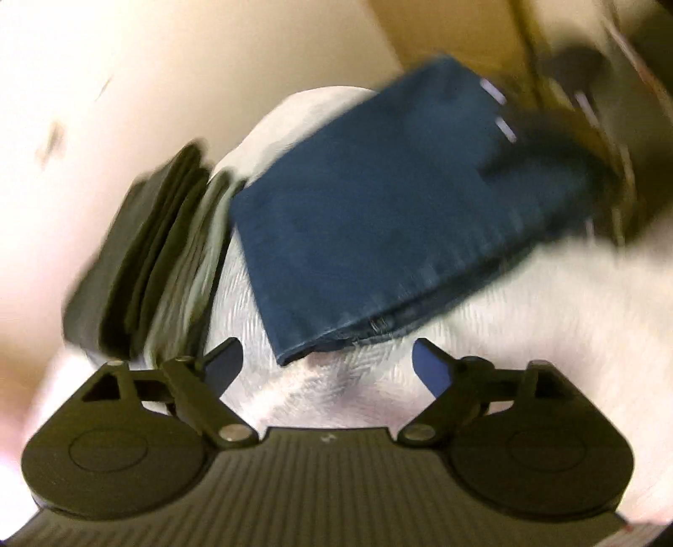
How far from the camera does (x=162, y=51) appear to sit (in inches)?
34.25

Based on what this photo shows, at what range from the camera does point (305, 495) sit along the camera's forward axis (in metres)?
0.046

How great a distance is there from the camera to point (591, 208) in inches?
5.76

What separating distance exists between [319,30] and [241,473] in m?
1.663

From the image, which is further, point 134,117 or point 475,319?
point 134,117

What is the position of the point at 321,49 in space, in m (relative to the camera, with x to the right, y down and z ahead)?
(-0.076, -1.125, 1.215)

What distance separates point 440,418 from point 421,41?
1609 millimetres

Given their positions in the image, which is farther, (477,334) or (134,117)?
(134,117)

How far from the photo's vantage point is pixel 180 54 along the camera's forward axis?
36.24 inches

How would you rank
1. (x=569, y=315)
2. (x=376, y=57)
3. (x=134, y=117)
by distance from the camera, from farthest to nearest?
(x=376, y=57), (x=134, y=117), (x=569, y=315)

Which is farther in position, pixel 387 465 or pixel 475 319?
pixel 475 319

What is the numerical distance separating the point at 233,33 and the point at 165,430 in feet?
4.906

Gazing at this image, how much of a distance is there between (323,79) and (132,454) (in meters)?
1.635

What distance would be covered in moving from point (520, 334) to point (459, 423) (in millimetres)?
107

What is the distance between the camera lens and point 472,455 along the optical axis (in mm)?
53

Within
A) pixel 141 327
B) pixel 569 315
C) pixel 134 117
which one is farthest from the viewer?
pixel 134 117

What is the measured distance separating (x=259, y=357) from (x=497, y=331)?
0.561ft

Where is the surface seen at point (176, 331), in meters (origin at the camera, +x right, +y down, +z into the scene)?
(-0.163, 0.052, 0.283)

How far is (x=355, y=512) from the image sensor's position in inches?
1.66

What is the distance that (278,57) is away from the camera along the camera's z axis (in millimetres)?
1144

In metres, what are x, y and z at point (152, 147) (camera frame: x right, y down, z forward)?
(-0.796, -0.574, 1.088)

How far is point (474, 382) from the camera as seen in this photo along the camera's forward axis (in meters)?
0.084

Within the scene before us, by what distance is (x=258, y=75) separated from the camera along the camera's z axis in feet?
3.785
